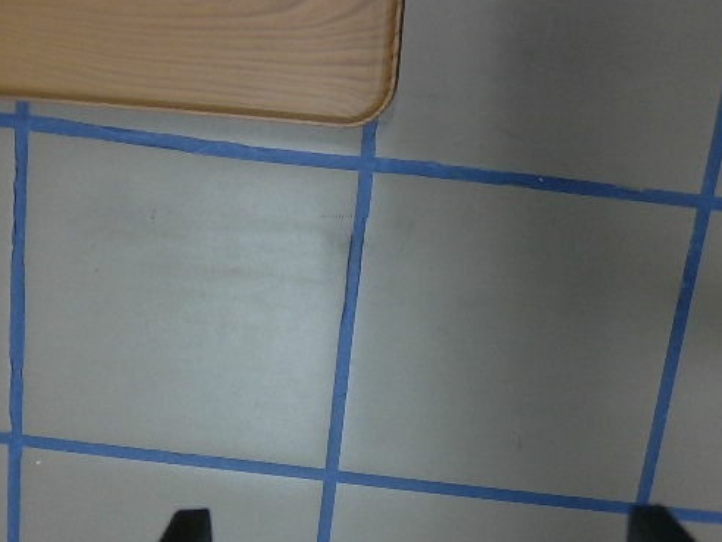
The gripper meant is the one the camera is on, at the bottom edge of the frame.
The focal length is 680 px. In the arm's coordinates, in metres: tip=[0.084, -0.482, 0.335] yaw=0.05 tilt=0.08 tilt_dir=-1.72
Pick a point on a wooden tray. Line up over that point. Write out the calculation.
Wooden tray: pixel (264, 19)
Where the gripper would land: (386, 274)
Offset right in the image ≈ -0.081 m
Offset up in the image ≈ 0.176 m
Image right, in the arm's axes = (cos(yaw), sin(yaw)) = (cos(0.05), sin(0.05)) = (0.999, 0.050)
Image up, in the arm's axes = (-sin(yaw), cos(yaw)) = (-0.050, 0.999)
Move = offset right × image right + offset up × image up = -0.081 × (0.999, 0.050) + 0.176 × (-0.050, 0.999) = (-0.090, 0.172) m
Goal = tip + move = (0.084, -0.482) + (-0.090, 0.172) = (-0.006, -0.310) m
Distance to move = √((-0.090)² + 0.172²) = 0.194 m
Lined up to begin with (within 0.02 m)? 0.194 ≥ 0.02, so no
